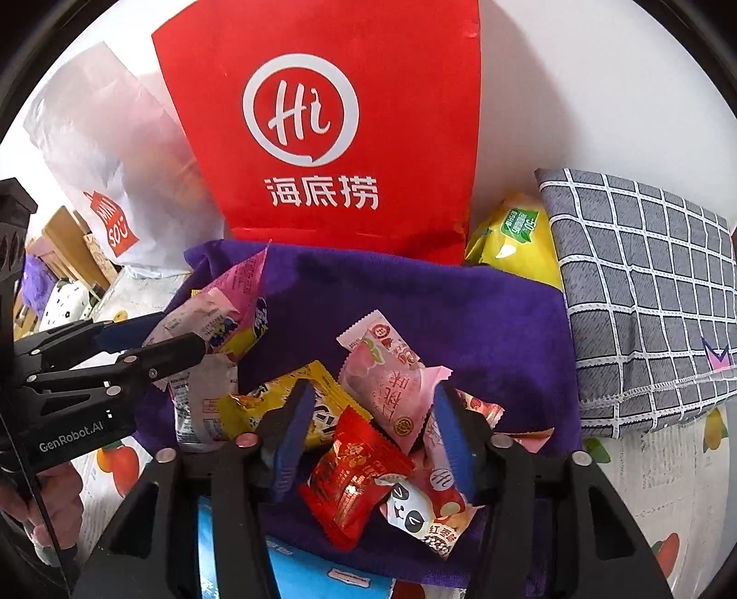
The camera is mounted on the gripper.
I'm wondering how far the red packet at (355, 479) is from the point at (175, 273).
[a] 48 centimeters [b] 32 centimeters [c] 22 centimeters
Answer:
b
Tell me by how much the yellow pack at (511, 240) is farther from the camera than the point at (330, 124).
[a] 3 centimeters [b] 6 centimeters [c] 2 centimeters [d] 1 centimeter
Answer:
b
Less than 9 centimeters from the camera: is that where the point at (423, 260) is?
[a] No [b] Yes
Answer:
a
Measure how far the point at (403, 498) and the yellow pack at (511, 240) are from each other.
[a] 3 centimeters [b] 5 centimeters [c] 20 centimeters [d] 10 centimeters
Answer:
c
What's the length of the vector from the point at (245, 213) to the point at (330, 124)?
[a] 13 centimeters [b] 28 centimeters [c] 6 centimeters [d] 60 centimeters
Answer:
a
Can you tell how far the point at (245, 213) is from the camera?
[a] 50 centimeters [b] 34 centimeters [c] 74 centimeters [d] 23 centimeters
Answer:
d
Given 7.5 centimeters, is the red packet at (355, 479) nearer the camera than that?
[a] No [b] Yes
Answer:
a
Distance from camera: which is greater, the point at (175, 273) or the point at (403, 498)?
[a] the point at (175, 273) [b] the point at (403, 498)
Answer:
a
